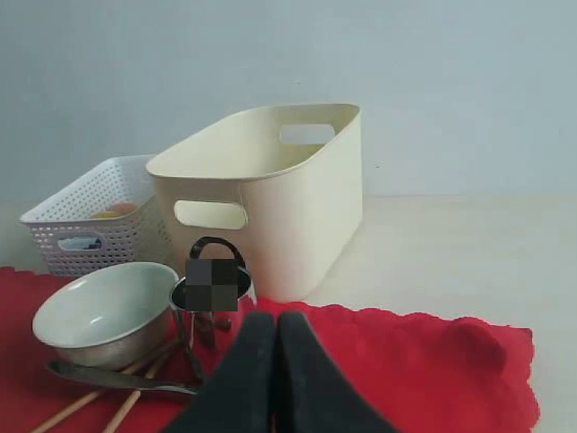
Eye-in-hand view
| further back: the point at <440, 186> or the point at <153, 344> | The point at <440, 186> |
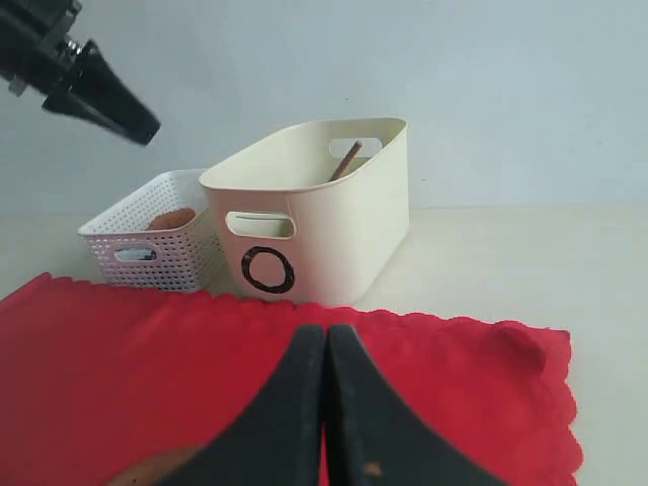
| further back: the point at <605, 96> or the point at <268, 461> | The point at <605, 96> |
